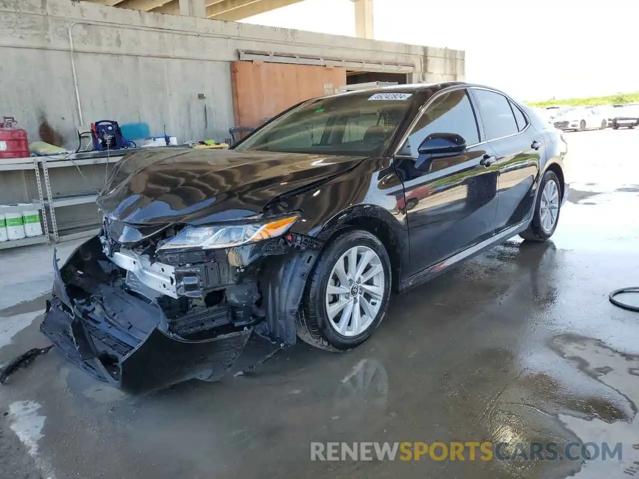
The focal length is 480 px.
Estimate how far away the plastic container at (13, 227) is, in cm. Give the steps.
Opposite edges: (12, 212), (17, 239)
Physical span ≈ 32.6 cm
Span in pixels = √((17 − 12)² + (239 − 212)²) = 27 px
Distance from the camera = focal length × physical span / span in pixels = 480 × 32.6 / 27 = 579.6 cm
